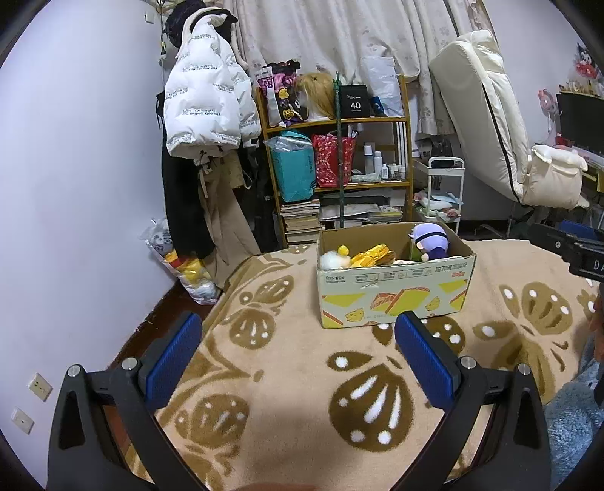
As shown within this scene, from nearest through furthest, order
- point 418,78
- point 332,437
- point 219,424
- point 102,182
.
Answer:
point 332,437
point 219,424
point 102,182
point 418,78

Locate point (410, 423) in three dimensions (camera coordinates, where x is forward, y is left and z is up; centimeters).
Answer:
(19.6, -13.5, -21.5)

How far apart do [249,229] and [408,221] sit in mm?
827

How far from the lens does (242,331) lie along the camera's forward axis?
39.3 cm

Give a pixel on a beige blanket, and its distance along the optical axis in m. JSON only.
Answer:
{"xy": [295, 382], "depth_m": 0.282}

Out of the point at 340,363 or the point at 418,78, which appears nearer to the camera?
the point at 340,363

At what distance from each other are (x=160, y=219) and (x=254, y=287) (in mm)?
848

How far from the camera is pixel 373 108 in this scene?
952mm

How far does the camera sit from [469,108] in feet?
2.234

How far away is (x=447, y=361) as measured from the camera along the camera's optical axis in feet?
0.205

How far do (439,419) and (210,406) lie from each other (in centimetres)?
30.7

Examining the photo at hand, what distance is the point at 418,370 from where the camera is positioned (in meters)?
0.075

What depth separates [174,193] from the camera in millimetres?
872

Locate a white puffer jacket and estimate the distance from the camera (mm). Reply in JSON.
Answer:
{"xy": [208, 98], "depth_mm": 642}

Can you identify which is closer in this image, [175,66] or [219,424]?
[219,424]

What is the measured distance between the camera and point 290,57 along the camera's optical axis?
3.113 feet

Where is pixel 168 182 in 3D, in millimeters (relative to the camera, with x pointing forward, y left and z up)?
(863, 556, 274)

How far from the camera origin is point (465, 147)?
2.994 ft

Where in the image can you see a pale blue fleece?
(574, 416)

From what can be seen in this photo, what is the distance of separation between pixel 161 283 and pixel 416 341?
1271 millimetres
